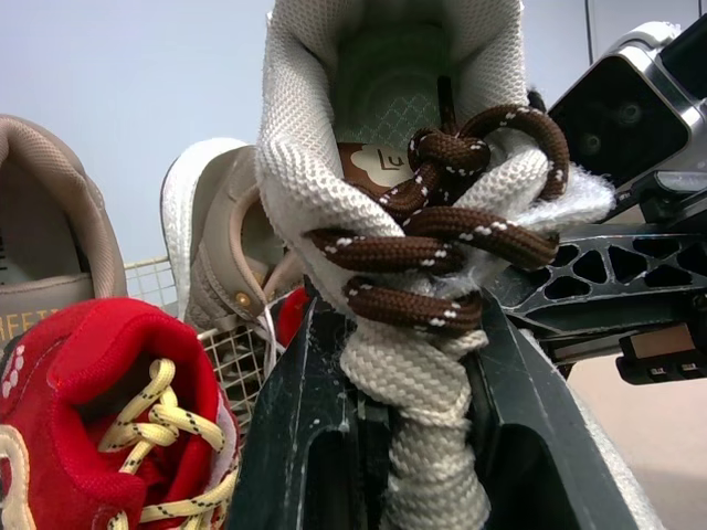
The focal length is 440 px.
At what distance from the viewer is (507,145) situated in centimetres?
6.7

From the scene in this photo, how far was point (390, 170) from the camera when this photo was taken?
0.091 metres

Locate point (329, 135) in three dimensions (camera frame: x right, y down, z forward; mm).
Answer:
(-4, -21, 73)

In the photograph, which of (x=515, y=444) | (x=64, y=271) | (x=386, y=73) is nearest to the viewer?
(x=515, y=444)

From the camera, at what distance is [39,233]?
0.189 metres

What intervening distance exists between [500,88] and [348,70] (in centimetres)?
3.2

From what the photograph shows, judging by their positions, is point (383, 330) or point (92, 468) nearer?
point (383, 330)

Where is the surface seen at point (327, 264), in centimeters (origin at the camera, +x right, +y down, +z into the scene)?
(-0.4, 0.1, 6.2)

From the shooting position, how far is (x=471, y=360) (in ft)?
0.212

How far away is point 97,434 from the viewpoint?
13.4 cm

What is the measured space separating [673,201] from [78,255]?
0.223 metres

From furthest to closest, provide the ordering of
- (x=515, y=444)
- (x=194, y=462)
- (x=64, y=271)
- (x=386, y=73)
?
(x=64, y=271) → (x=194, y=462) → (x=386, y=73) → (x=515, y=444)

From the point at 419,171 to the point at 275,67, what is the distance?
0.101ft

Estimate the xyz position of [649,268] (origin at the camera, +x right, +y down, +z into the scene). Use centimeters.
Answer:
(7.2, 0.2, 10.7)

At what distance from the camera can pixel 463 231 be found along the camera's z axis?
0.057 m

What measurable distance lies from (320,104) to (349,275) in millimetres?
33

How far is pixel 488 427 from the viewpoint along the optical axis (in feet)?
0.186

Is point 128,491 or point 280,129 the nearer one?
point 280,129

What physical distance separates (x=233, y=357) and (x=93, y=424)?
107 mm

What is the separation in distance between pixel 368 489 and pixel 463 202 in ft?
0.141

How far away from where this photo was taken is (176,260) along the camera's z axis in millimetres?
268

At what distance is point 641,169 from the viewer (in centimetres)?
14.1

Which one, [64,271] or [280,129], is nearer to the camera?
[280,129]
